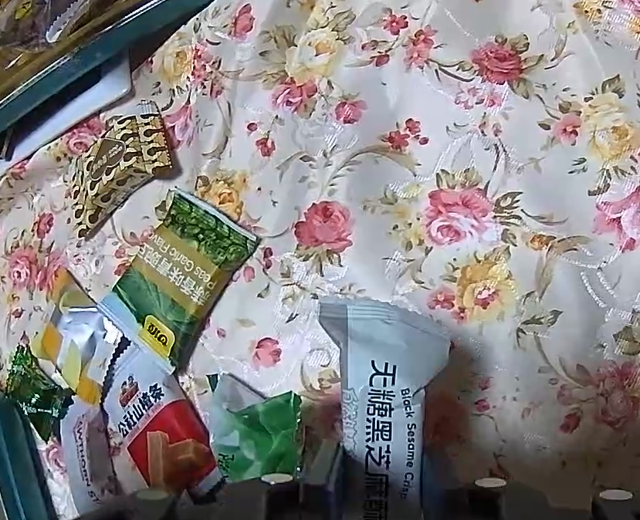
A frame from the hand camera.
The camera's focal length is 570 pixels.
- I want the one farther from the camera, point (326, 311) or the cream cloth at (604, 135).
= cream cloth at (604, 135)
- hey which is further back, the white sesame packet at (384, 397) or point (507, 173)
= point (507, 173)
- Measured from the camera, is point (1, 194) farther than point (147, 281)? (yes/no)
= Yes.
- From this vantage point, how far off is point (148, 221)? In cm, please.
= 28.6
